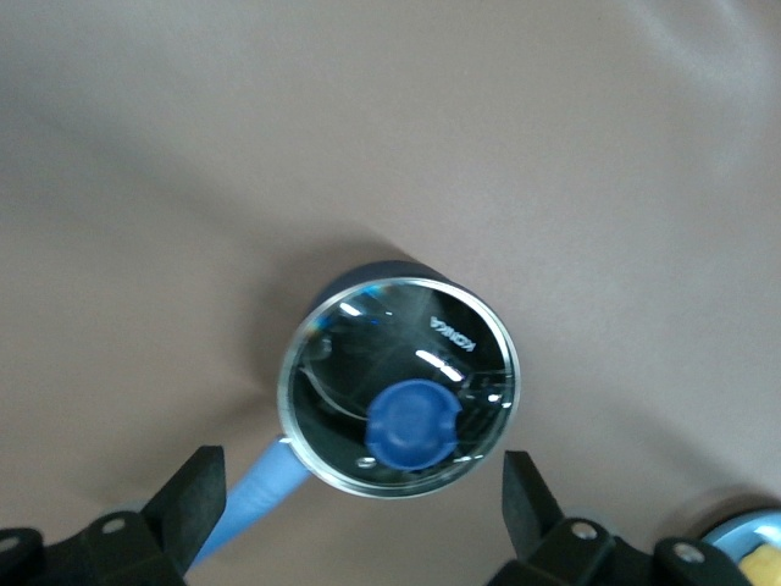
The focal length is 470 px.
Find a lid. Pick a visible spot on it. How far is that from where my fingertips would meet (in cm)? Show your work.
Where the fingertips would meet: at (364, 477), depth ≈ 16.4 cm
Lid: at (424, 418), depth ≈ 29.2 cm
Forward = object depth − fingertip depth = 29.2 − 16.4 = 12.8 cm
Right of the fingertips ≈ 2.9 cm
Down from the fingertips ≈ 1.2 cm
Total distance = √(forward² + right² + down²) = √(12.8² + 2.9² + 1.2²) = 13.2 cm
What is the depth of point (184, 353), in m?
0.395
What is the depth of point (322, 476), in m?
0.345
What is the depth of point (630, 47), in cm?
37.7
